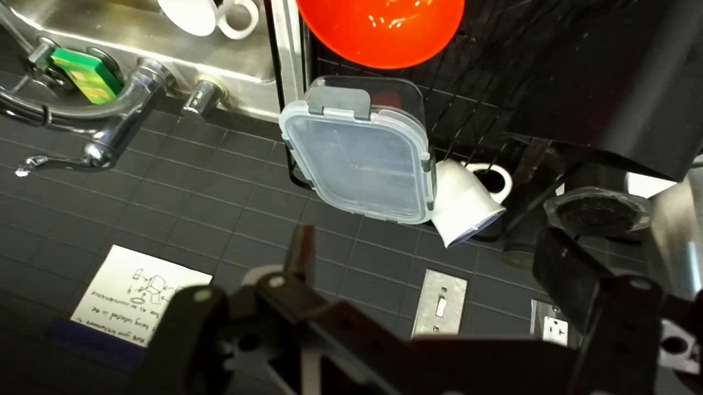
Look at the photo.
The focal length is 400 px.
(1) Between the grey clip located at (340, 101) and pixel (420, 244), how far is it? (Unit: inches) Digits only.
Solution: 14.0
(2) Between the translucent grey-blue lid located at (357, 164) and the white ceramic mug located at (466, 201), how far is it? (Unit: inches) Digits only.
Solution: 6.6
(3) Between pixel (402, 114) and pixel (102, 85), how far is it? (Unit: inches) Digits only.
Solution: 24.1
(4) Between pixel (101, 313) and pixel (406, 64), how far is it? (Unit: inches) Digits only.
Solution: 22.5
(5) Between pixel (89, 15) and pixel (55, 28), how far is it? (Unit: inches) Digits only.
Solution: 2.2
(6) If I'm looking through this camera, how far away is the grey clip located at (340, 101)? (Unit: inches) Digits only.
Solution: 14.0
